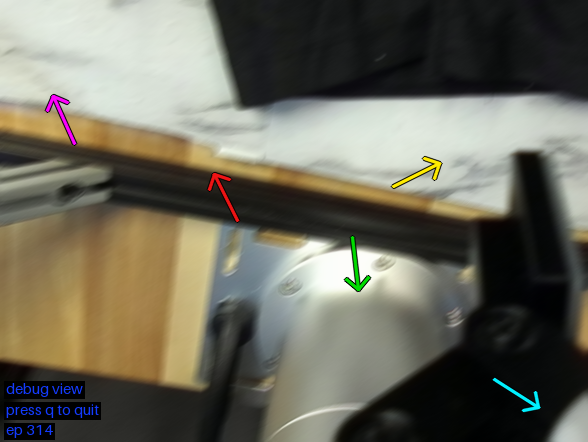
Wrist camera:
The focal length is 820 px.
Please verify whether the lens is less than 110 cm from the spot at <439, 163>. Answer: Yes.
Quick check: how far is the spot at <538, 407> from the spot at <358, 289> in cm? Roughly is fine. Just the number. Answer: 35
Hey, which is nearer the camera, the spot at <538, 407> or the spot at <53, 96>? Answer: spot at <538, 407>
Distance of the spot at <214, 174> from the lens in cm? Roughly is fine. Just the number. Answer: 45
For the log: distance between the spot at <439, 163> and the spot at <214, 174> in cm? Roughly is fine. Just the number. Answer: 12
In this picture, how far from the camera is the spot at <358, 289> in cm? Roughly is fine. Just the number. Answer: 44
